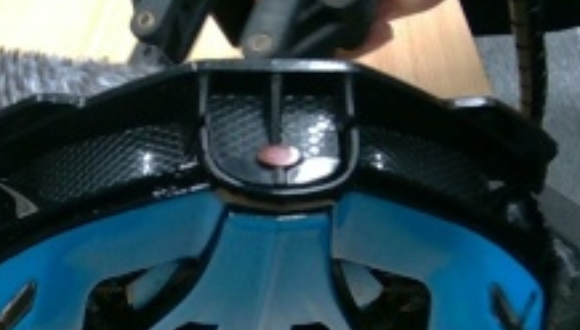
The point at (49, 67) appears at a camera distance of 107 mm.
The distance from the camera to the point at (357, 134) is 71 mm.
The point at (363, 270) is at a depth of 77 mm.
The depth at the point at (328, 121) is 71 mm.
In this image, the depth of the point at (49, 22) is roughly 397 mm.
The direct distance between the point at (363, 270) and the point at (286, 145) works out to 21 mm.
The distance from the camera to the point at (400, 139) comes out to 76 mm.
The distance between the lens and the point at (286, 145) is 68 mm.
